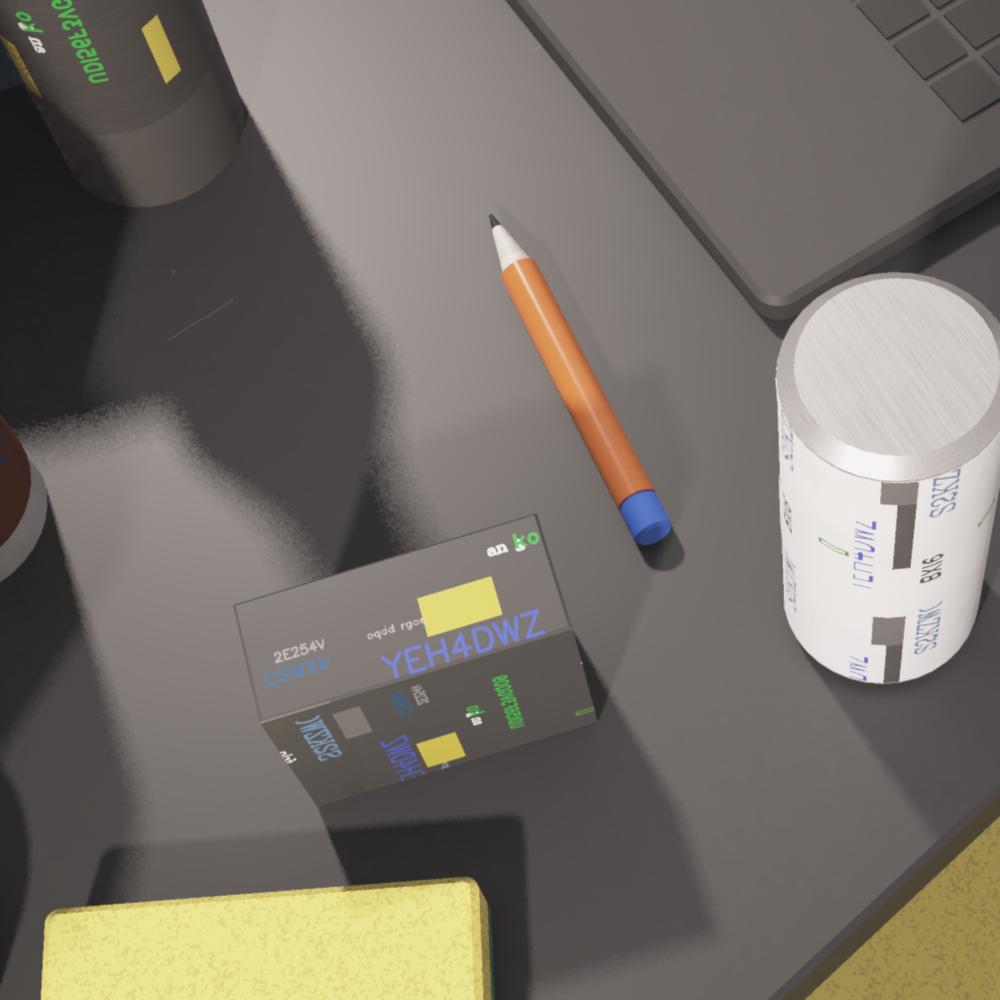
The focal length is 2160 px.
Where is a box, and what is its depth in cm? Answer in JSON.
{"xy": [416, 661], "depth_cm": 53.3}
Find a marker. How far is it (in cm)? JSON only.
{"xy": [581, 392], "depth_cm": 62.5}
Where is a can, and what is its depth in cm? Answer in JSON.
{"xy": [887, 472], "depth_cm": 47.1}
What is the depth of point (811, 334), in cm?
48.5
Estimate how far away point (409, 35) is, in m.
0.704
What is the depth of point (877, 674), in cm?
57.7
